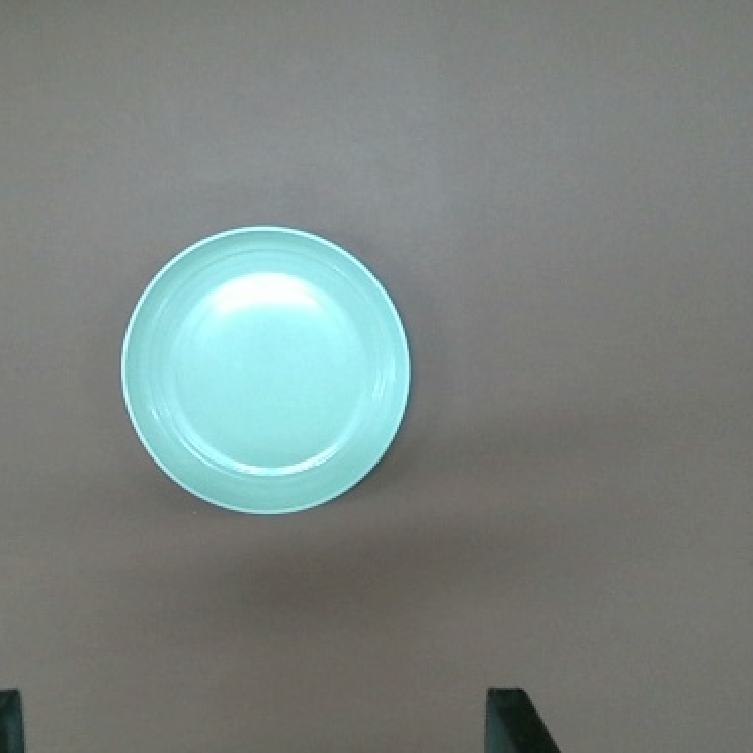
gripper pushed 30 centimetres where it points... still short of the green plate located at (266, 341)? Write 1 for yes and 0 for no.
1
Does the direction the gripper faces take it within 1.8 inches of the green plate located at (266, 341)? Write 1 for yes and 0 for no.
0
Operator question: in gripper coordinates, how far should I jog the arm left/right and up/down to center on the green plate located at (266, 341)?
left: 1.8 centimetres / up: 7.6 centimetres
